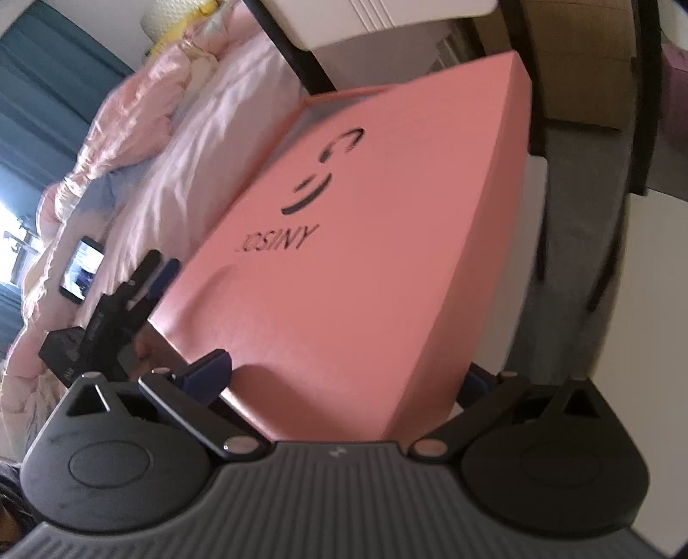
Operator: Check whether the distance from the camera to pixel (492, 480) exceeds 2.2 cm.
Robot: Yes
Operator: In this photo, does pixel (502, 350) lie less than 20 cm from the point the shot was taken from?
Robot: No
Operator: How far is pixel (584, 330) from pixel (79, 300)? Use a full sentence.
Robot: A string stretched from pixel (584, 330) to pixel (79, 300) would measure 118.5 cm.
